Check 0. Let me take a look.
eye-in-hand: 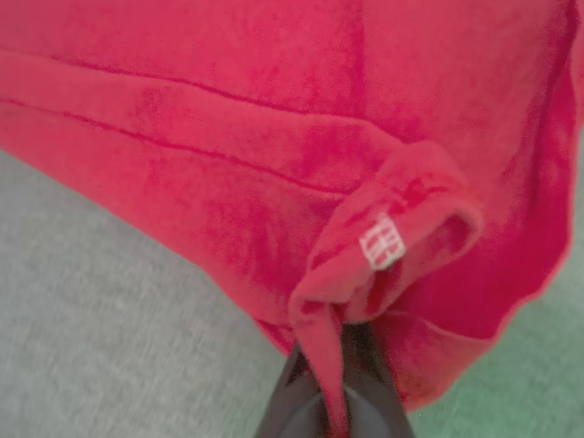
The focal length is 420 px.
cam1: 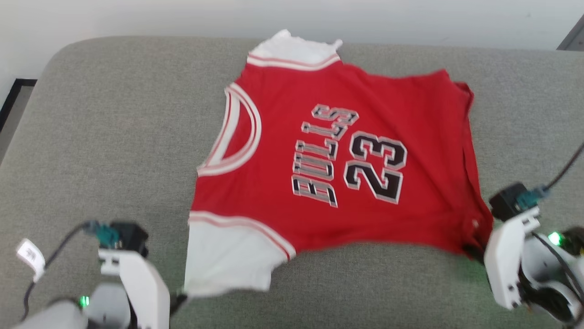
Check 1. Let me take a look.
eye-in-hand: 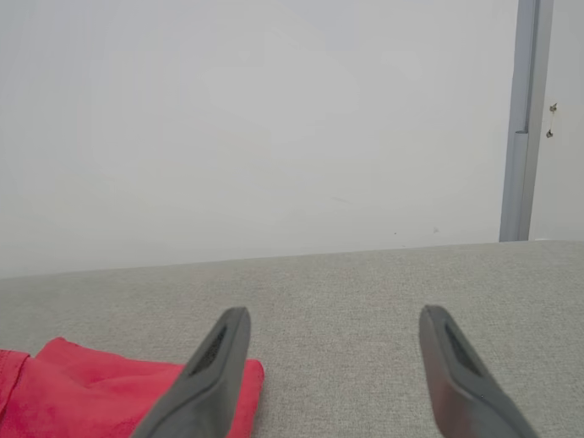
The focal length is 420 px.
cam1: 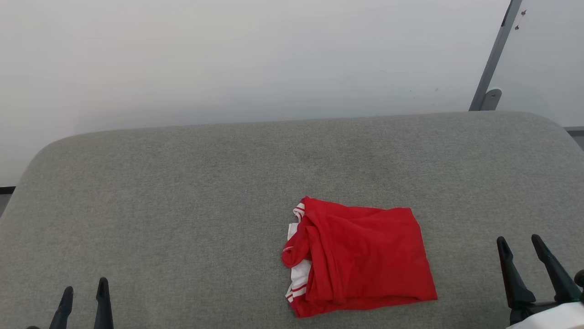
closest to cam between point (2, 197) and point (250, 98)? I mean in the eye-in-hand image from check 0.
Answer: It looks like point (250, 98) is nearer.
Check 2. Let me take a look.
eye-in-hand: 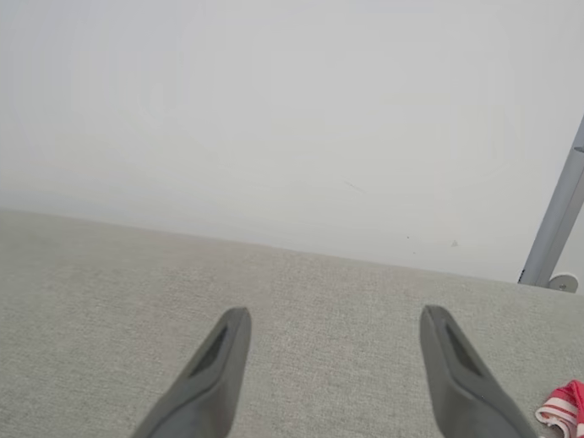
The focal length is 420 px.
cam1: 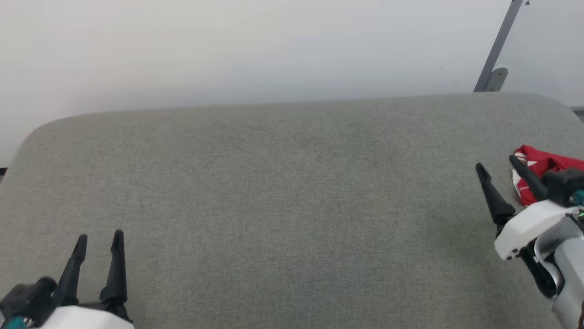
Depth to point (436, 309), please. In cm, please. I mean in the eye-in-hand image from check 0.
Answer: About 9.6 centimetres from the camera.
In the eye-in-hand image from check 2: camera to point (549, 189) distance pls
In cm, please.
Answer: I'd estimate 52.7 centimetres.
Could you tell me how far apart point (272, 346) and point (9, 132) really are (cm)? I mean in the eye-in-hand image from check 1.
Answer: ~60.1 centimetres
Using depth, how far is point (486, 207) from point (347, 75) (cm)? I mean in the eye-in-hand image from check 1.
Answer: My estimate is 30.6 centimetres.
